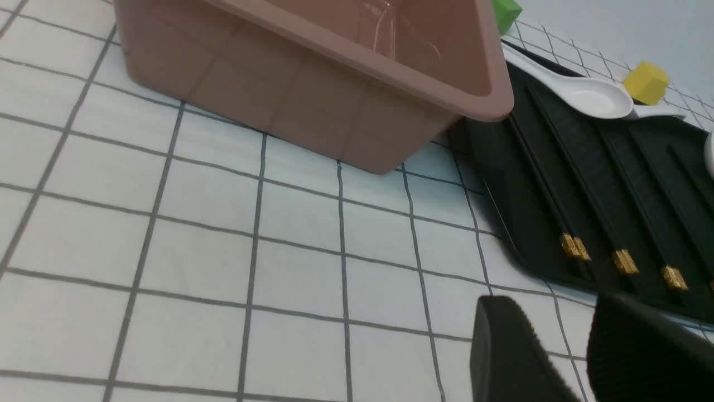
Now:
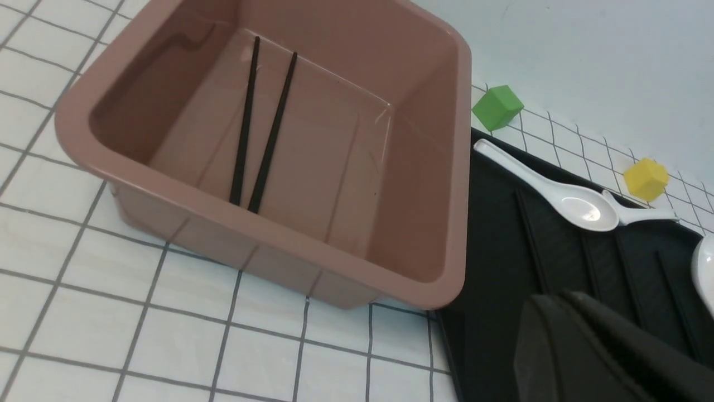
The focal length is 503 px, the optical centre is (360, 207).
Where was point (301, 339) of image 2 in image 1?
[339, 198]
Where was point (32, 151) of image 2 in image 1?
[23, 12]
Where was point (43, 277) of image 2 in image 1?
[51, 124]
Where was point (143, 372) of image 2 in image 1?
[175, 217]
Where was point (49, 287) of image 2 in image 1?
[58, 134]
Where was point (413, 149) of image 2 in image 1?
[425, 27]
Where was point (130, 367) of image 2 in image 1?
[160, 211]
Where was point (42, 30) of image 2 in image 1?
out of view
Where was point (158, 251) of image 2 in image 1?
[174, 110]
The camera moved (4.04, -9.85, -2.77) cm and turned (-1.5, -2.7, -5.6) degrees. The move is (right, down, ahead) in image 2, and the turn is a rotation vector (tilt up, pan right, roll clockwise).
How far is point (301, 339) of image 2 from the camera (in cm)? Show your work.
In image 1: (339, 198)
Lens distortion: small
Corrected for the turn = (339, 198) rotated by (1.5, 2.7, 5.6) degrees = (364, 184)
Parallax in y = 184 - 339 = -155 px
Pixels from centre = 184 - 207 = -23 px
Depth = (focal length · move down - pixels from centre · move ahead) / parallax = (503 · (-9.85) - (-23) · (-2.77)) / (-155) = (-4954.55 - 63.71) / (-155) = -5018.26 / (-155) = 32.4 cm
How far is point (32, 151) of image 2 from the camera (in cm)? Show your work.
In image 1: (23, 12)
Lens distortion: small
Corrected for the turn = (23, 12) rotated by (1.5, 2.7, 5.6) degrees = (73, -28)
Parallax in y = -28 - 151 = -179 px
Pixels from centre = -28 - 207 = -235 px
Depth = (focal length · move down - pixels from centre · move ahead) / parallax = (503 · (-9.85) - (-235) · (-2.77)) / (-179) = (-4954.55 - 650.95) / (-179) = -5605.5 / (-179) = 31.3 cm
